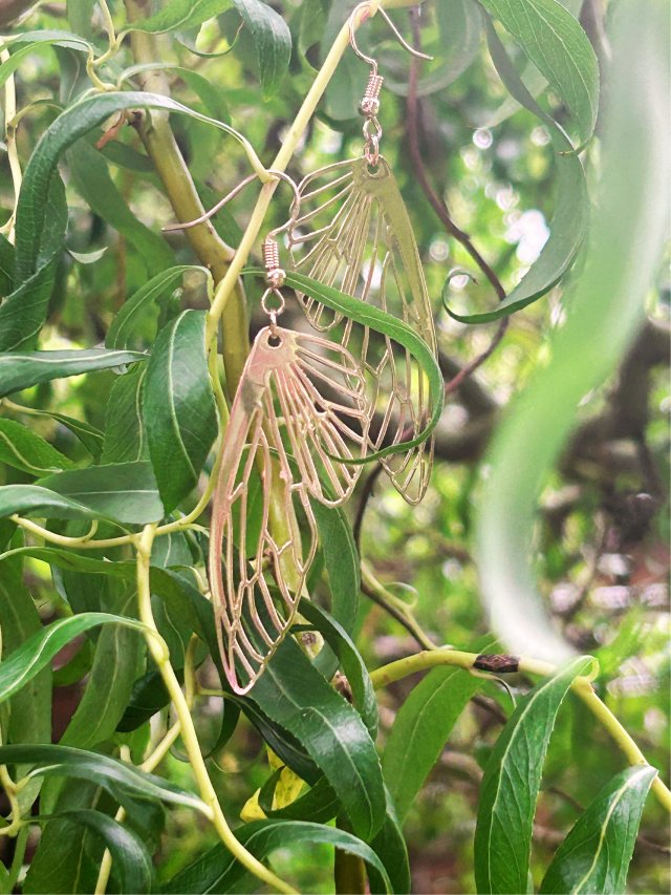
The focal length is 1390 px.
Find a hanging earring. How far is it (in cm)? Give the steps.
Pixel: (280, 473)
Edges: (238, 691), (288, 179)
Size in pixels = √((288 − 238)² + (691 − 179)²) = 514 px
Actual size ≈ 8.0 cm
Distance = focal length × actual size ÷ size in pixels = 1390 × 8.0 ÷ 514 = 21.6 cm
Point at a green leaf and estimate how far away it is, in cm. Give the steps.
Pixel: (563, 214)
Edges: (490, 21), (542, 294)
Size in pixels = √((542 − 490)² + (294 − 21)²) = 278 px
Actual size ≈ 4.6 cm
Distance = focal length × actual size ÷ size in pixels = 1390 × 4.6 ÷ 278 = 23.0 cm
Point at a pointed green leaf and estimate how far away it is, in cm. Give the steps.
Pixel: (516, 787)
Edges: (486, 892), (577, 659)
Size in pixels = √((577 − 486)² + (892 − 659)²) = 250 px
Actual size ≈ 3.9 cm
Distance = focal length × actual size ÷ size in pixels = 1390 × 3.9 ÷ 250 = 21.7 cm
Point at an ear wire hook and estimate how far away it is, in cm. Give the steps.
Pixel: (228, 199)
Edges: (161, 231), (291, 179)
Size in pixels = √((291 − 161)² + (231 − 179)²) = 140 px
Actual size ≈ 2.0 cm
Distance = focal length × actual size ÷ size in pixels = 1390 × 2.0 ÷ 140 = 19.9 cm
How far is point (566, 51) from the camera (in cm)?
21.8
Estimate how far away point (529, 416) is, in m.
0.153
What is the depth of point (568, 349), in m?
0.149
